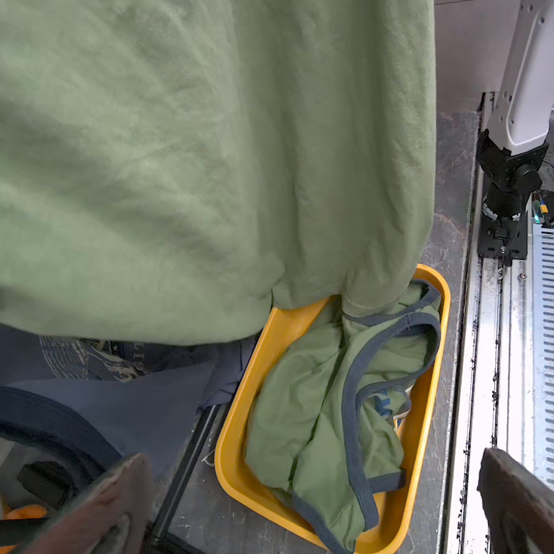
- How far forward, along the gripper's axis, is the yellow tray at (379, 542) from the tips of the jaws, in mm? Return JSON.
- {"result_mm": 145}
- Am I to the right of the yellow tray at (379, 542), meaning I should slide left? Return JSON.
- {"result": false}
